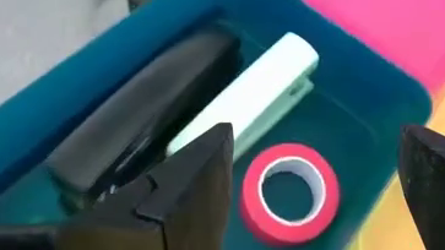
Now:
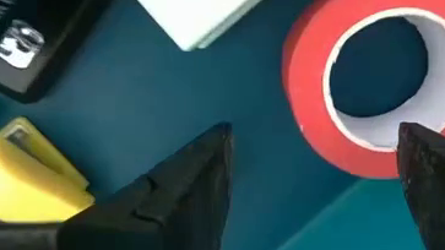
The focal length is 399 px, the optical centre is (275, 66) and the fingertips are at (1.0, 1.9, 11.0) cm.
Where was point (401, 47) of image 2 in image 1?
[296, 186]
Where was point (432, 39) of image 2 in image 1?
[308, 178]
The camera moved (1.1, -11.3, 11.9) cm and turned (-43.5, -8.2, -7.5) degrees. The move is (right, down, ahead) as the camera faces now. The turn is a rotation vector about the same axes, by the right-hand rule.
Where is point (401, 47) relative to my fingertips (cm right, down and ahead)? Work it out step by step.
Same point in image 1: (296, 186)
Lens distortion: small
With the camera's turn undone = (296, 186) rotated by (43.5, 8.2, 7.5) degrees = (365, -129)
Shift in y = -129 − 47 = -176 px
Pixels from centre = -129 − 66 = -195 px
Depth = (focal length × move down − pixels from centre × move ahead) / shift = (399 × (-11.3) − (-195) × 11.9) / (-176) = (-4508.7 − (-2320.5)) / (-176) = -2188.2 / (-176) = 12.4 cm
Right of the camera = (x − centre x) × depth / focal length = (401 − 275) × 12.4 / 399 = 3.9 cm
Down from the camera = (y − centre y) × depth / focal length = (47 − 66) × 12.4 / 399 = -0.6 cm
From the fingertips = (right, down, depth) − fingertips = (3.9, -0.6, 12.4) − (1.0, 1.9, 11.0) = (2.9, -2.5, 1.4) cm
Between the fingers? no
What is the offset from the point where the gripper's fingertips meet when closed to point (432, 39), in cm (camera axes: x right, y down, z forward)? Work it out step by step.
Same point in image 1: (308, 178)
Lens distortion: small
With the camera's turn undone = (308, 178) rotated by (43.5, 8.2, 7.5) degrees = (380, -137)
Shift in y = -137 − 39 = -176 px
Pixels from centre = -137 − 66 = -203 px
Depth = (focal length × move down − pixels from centre × move ahead) / shift = (399 × (-11.3) − (-203) × 11.9) / (-176) = (-4508.7 − (-2415.7)) / (-176) = -2093 / (-176) = 11.9 cm
Right of the camera = (x − centre x) × depth / focal length = (432 − 275) × 11.9 / 399 = 4.7 cm
Down from the camera = (y − centre y) × depth / focal length = (39 − 66) × 11.9 / 399 = -0.8 cm
From the fingertips = (right, down, depth) − fingertips = (4.7, -0.8, 11.9) − (1.0, 1.9, 11.0) = (3.7, -2.7, 0.9) cm
Between the fingers? no
